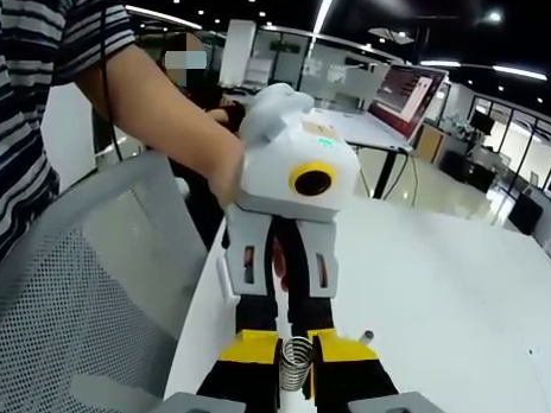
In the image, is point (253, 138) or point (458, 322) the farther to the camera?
point (458, 322)

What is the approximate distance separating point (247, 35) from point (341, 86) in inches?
104.32

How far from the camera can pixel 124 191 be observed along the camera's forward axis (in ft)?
0.79

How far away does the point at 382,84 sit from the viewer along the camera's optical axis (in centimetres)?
78.8

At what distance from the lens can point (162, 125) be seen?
0.22m

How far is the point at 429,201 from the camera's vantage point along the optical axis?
9.648 ft

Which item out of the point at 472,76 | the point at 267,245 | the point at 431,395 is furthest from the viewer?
the point at 472,76

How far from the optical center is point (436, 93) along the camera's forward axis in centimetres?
49.5

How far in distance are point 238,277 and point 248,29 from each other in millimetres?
6724

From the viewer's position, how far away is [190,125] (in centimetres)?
22.4

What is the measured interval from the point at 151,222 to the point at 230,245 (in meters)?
0.17

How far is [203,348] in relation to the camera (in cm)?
23.6

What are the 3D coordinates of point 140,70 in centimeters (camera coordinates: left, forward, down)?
(14.1, 20.9, -14.5)

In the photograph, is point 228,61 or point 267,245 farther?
point 228,61

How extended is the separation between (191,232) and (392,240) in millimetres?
387

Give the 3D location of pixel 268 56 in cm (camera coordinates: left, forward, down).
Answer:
(20.1, 535.4, -366.0)

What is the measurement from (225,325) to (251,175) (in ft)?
0.66

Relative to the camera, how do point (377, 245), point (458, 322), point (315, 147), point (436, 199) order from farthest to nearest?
point (436, 199) → point (377, 245) → point (458, 322) → point (315, 147)

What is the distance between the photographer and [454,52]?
12.532 ft

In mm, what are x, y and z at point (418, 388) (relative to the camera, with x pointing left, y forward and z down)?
(-169, 204, 213)

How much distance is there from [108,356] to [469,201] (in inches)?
186.25

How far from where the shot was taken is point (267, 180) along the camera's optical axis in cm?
15.1

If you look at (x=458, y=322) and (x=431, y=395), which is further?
(x=458, y=322)
